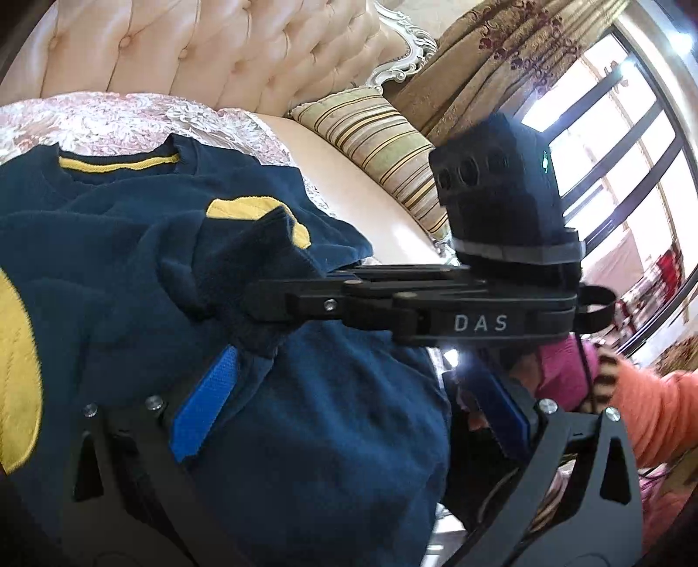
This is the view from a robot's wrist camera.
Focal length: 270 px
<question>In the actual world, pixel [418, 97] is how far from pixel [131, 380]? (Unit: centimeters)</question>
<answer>approx 111.4 centimeters</answer>
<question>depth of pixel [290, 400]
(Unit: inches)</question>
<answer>Its depth is about 4.9 inches.</answer>
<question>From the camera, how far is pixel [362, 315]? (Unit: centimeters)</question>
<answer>Approximately 9.8 centimeters.</answer>
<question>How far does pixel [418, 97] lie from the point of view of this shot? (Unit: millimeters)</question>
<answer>That's 850 millimeters.</answer>
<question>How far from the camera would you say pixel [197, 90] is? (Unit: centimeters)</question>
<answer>Estimated at 36.7 centimeters.</answer>
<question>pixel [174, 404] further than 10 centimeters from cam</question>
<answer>No.</answer>
